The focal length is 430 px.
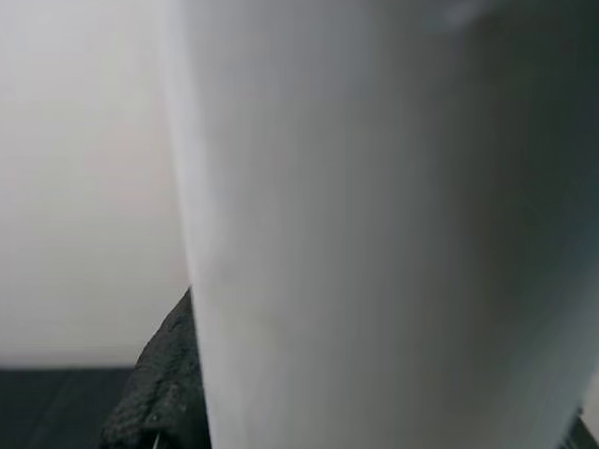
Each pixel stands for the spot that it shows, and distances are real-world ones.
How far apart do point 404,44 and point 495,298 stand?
7.7cm

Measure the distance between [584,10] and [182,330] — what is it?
136 millimetres

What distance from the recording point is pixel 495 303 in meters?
0.113

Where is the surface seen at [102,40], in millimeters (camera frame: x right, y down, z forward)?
(-187, -175, 395)

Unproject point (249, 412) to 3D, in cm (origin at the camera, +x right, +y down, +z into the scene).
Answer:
(-1.0, 3.8, 8.6)

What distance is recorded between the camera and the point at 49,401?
20.76 inches

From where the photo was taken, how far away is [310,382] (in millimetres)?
94

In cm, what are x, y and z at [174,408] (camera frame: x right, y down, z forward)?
(-1.7, 2.5, 5.8)

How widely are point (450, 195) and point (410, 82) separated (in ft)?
0.117

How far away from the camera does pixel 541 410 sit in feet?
0.284

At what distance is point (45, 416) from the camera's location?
0.509 metres

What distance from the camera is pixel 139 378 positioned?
0.068 metres

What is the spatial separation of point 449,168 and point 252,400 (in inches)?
3.08

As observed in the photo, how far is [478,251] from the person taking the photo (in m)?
0.114

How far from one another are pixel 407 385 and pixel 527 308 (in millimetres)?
54

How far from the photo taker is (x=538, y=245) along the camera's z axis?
0.125 metres

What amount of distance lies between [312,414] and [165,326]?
0.128 ft

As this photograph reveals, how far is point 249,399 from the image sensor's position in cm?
8.9
